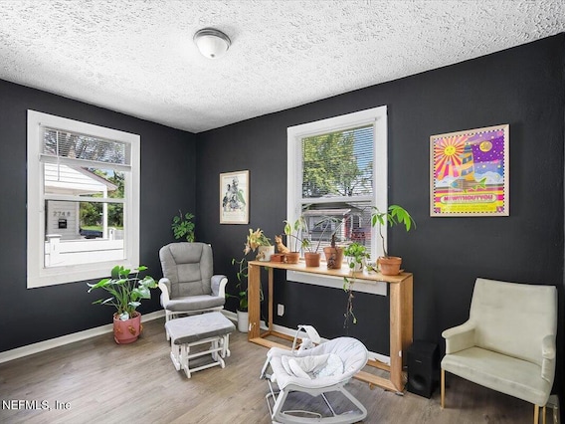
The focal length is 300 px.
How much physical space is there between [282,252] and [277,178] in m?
0.92

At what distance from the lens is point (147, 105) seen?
340cm

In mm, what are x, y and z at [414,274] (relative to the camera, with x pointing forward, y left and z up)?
(2649, -1155, -545)

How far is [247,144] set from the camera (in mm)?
3923

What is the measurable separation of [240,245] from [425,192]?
91.9 inches

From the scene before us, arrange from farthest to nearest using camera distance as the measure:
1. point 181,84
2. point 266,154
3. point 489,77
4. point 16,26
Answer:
1. point 266,154
2. point 181,84
3. point 489,77
4. point 16,26

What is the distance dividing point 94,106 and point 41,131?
24.9 inches

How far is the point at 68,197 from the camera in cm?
324

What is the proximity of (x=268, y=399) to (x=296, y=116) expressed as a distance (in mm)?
2783

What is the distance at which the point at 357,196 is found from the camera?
3.05 meters

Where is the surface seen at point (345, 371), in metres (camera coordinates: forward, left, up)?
(2.01, -0.42, -1.07)

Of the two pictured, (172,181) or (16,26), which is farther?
(172,181)

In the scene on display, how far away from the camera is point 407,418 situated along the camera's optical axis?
2026 mm

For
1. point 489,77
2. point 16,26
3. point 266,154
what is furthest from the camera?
point 266,154

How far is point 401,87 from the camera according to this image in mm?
2753

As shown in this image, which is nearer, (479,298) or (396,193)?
(479,298)

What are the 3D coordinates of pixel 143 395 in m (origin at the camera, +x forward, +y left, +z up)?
(2.25, 1.04, -1.38)

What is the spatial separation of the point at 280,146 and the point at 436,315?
236cm

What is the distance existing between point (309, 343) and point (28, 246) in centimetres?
283

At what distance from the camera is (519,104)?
2.23 metres

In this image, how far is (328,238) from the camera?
329 centimetres

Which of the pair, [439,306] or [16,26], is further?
[439,306]

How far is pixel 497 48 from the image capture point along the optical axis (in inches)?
89.2
